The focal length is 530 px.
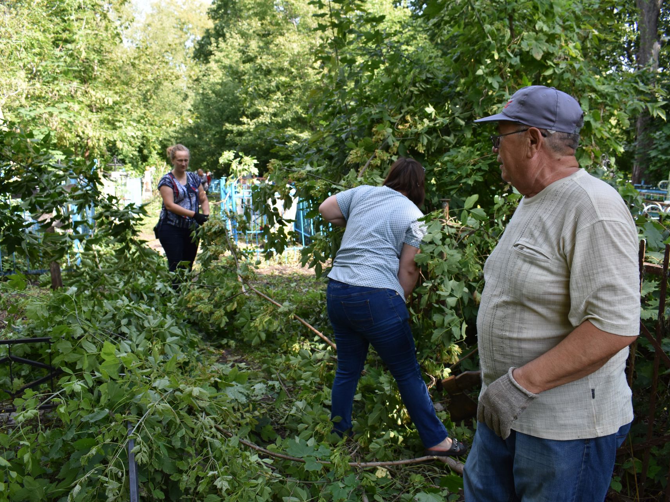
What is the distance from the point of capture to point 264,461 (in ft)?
7.72

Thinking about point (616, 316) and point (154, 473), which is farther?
point (154, 473)

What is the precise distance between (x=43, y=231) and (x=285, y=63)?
22315 mm

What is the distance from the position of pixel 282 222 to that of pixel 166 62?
48.5ft

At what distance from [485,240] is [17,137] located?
9.46 feet

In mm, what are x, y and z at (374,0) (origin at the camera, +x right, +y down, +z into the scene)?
(1530, -9689, 20461)

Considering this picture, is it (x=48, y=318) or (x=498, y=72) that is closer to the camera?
(x=48, y=318)

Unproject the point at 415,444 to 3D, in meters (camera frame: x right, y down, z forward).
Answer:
(0.47, 1.12, 3.08)

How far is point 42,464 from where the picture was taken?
2323mm

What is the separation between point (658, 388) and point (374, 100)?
2854 mm

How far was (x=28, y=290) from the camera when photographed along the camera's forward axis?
631cm

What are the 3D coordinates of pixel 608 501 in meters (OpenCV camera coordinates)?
(1.25, 1.15, 2.43)

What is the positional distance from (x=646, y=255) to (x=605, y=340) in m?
1.33

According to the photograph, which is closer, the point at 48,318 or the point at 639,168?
the point at 48,318

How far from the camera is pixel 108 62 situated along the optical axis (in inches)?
559

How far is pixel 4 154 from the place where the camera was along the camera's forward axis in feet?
10.7

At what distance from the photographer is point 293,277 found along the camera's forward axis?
8.52 m

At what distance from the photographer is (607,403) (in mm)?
1411

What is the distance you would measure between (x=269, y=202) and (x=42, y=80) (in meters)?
9.50

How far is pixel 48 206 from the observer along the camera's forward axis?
129 inches

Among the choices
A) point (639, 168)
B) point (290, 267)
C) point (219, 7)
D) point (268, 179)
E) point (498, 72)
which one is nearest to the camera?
point (498, 72)

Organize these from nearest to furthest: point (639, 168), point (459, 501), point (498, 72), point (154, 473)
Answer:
point (154, 473) < point (459, 501) < point (498, 72) < point (639, 168)

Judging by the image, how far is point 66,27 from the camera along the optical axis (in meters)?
12.8
